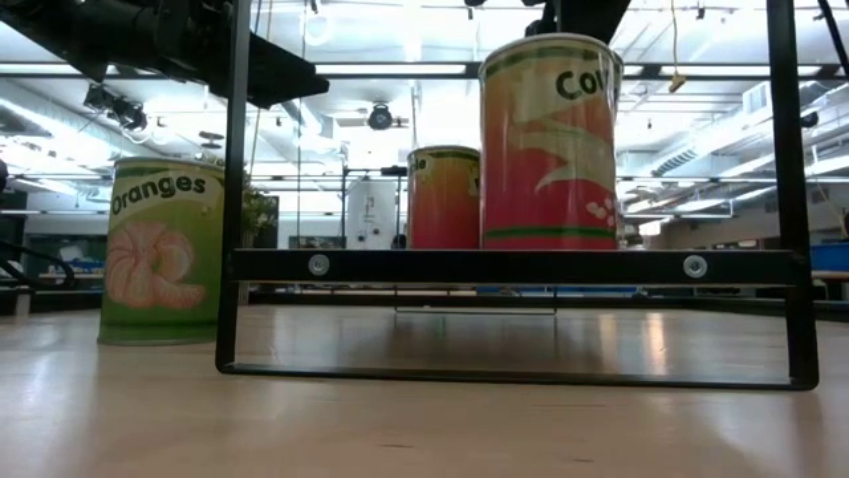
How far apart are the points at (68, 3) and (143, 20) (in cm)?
7.6
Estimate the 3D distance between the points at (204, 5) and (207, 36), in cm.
2.5
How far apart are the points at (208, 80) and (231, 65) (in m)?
0.048
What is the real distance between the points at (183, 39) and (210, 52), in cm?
3.4
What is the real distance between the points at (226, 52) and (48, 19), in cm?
16.8
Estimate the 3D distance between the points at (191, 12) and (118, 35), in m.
0.117
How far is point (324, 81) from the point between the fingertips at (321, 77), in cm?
2.5
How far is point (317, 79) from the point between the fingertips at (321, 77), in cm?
2.7
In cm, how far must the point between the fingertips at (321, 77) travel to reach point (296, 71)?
3.5
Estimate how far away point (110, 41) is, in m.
0.373
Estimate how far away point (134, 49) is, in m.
0.375
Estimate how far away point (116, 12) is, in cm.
36.8
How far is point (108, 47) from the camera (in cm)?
37.7
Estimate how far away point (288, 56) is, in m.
0.364
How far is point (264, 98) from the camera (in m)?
0.431
